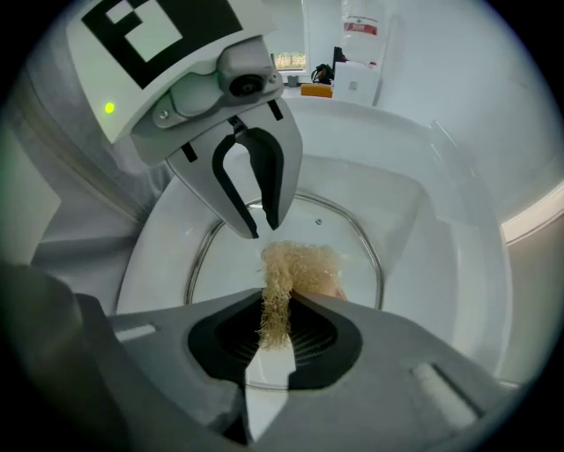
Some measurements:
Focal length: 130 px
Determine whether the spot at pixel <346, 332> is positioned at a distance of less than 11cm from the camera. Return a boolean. true
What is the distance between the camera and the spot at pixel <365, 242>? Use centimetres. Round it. around 23cm
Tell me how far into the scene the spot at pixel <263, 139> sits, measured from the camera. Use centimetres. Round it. around 9cm
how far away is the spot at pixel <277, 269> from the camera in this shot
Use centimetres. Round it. around 11cm
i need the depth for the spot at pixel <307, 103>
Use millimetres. around 241mm
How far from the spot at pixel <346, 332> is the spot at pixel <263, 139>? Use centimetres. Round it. around 12cm
